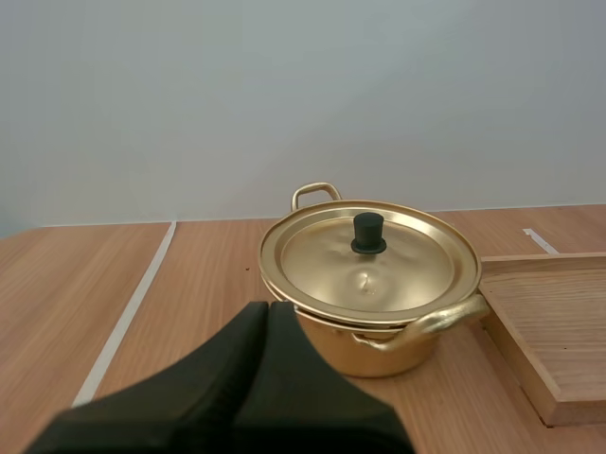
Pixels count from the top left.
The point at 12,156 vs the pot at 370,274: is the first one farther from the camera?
yep

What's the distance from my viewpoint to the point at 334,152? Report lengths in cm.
46.0 cm

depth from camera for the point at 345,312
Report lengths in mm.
229 mm

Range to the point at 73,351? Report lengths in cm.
30.1 cm

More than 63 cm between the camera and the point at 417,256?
nope

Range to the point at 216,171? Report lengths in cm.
46.5 cm

